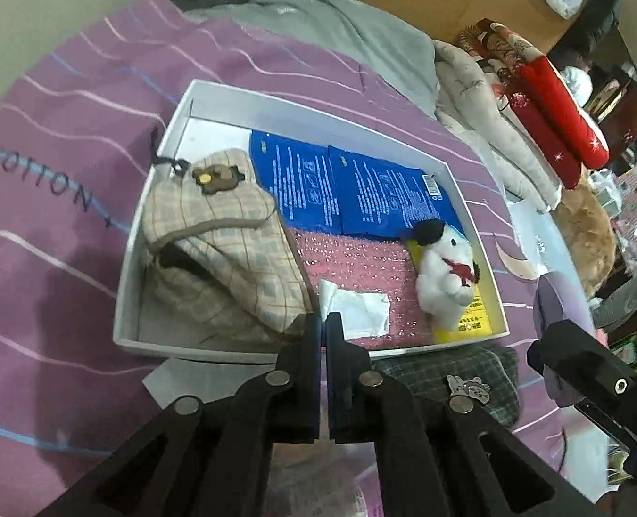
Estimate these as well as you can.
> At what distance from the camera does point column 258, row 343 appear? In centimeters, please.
13.0
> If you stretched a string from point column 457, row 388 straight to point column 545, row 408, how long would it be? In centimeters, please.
17.1
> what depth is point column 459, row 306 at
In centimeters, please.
16.8
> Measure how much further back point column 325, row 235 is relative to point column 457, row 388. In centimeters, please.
4.7
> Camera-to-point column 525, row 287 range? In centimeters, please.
28.5
